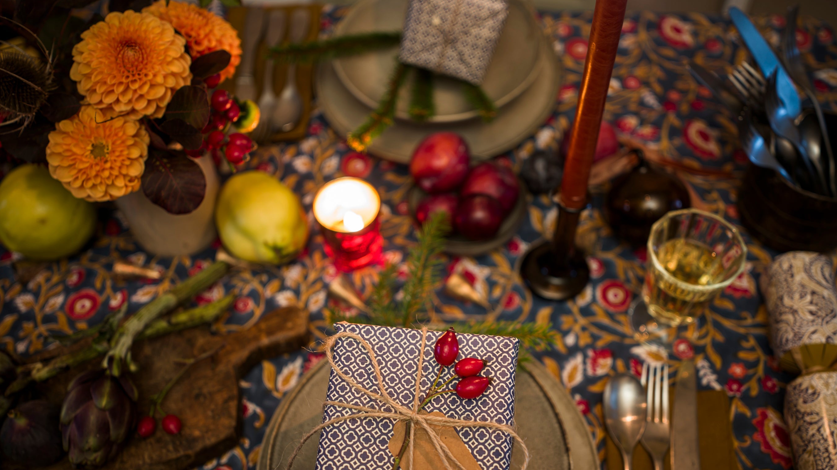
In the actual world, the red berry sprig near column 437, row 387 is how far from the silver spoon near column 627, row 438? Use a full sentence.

From the red berry sprig near column 437, row 387 to the silver spoon near column 627, row 438 it is 20.7 centimeters.

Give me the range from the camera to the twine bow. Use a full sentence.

In this image, the depth of the twine bow is roughly 43.6 centimeters.

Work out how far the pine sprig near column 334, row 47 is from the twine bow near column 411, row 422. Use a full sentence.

The segment joining the pine sprig near column 334, row 47 and the twine bow near column 411, row 422 has a length of 51.0 centimeters.

